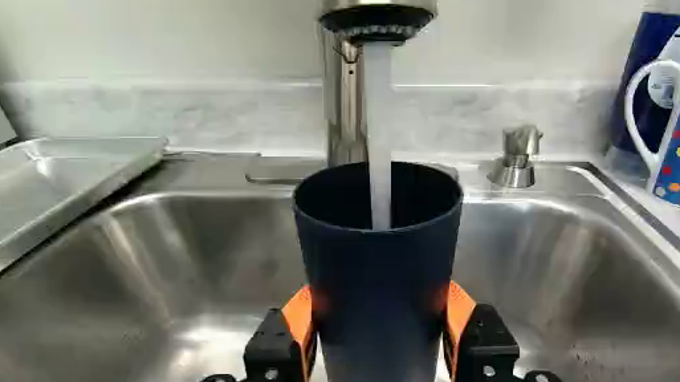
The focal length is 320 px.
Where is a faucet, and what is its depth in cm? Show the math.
Location: (513, 171)
Opposite edges: (510, 187), (520, 126)
Size in the image = √((520 − 510)² + (187 − 126)²) = 62 px
True size ≈ 6.7 cm
Depth = focal length × true size / size in the image = 320 × 6.7 / 62 = 34.6 cm
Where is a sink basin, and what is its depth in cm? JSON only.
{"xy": [74, 358], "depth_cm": 30.5}
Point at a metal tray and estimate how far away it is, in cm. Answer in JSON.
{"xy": [24, 189], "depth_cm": 38.7}
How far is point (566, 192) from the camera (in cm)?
34.3
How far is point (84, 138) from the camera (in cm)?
44.4
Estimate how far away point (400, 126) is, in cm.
43.0
